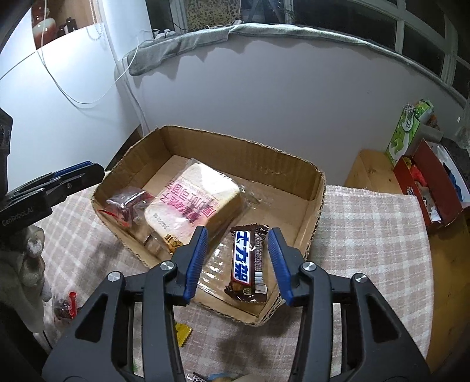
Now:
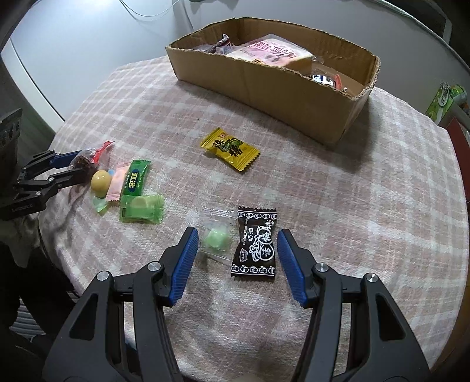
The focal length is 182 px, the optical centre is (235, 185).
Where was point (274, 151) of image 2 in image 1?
[203, 328]
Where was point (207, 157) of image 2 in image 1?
hidden
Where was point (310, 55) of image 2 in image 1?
[237, 191]
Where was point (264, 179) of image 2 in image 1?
[197, 351]
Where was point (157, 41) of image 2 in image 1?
[105, 129]
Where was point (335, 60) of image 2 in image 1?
[272, 176]
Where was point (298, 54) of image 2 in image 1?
[220, 199]
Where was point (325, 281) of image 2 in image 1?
on the gripper
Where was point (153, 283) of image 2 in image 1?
on the gripper
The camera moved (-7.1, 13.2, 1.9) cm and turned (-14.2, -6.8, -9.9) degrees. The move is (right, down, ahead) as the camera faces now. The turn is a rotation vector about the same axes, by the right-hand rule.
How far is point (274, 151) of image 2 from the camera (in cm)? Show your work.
Match in image 1: (203, 328)
Lens distortion: too large to triangulate
Depth ≈ 15.9 cm
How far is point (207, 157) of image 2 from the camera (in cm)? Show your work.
Match in image 1: hidden, so can't triangulate
Depth ≈ 16.4 cm
